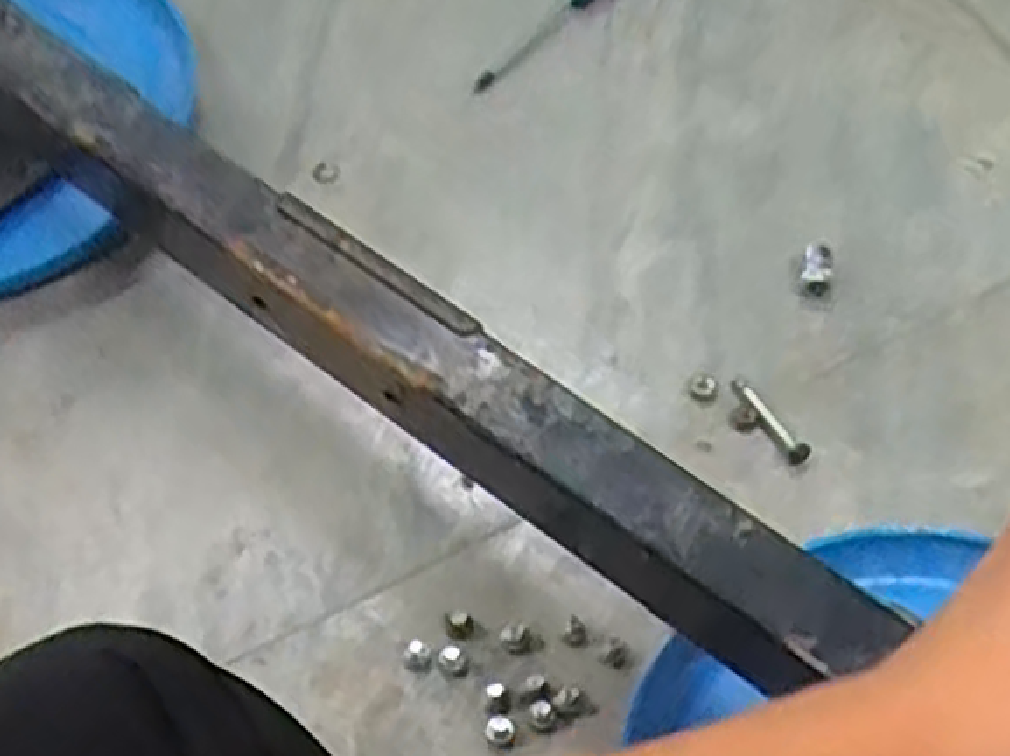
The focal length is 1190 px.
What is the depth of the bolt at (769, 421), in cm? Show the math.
Endpoints: (730, 384), (807, 461)
Physical span ≈ 6.0 cm
Apparent span = √((807 - 730)² + (461 - 384)²) = 109 px
Depth = focal length × physical span / apparent span = 1190 × 6.0 / 109 = 65.5 cm
